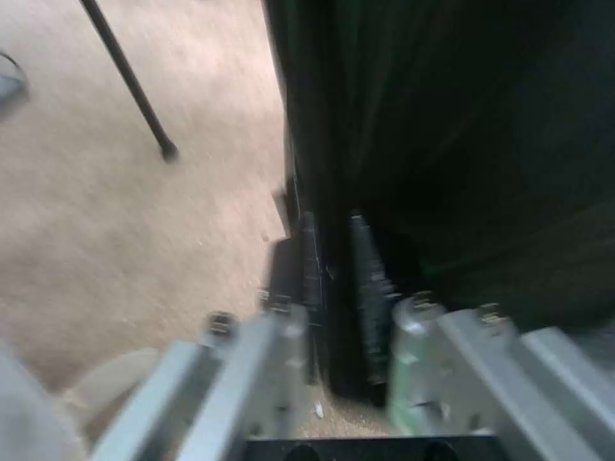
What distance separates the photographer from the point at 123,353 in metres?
0.381

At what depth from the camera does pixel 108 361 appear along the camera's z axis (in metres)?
0.372
